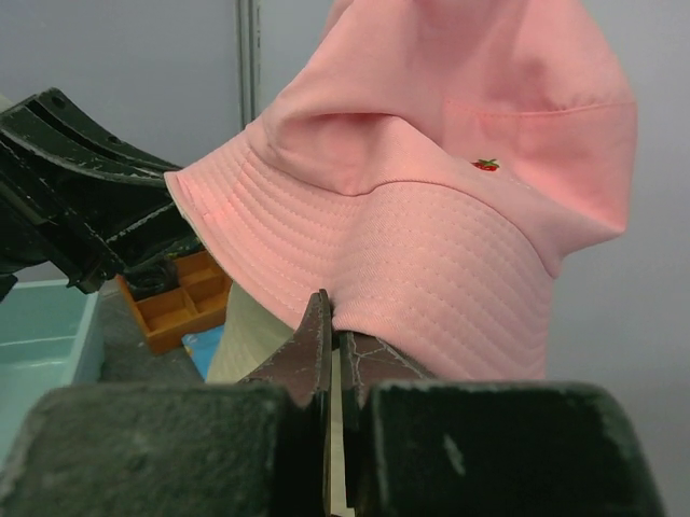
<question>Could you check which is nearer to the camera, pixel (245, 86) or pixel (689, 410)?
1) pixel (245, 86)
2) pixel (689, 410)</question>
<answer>2</answer>
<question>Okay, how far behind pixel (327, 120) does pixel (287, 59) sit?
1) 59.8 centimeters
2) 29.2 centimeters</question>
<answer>1</answer>
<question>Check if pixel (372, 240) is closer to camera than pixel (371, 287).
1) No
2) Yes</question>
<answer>1</answer>
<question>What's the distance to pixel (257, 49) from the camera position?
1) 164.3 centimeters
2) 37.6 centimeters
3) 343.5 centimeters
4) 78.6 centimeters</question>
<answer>4</answer>
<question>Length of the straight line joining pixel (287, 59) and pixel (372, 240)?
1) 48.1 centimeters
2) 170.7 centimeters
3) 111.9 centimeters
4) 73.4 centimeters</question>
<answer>4</answer>
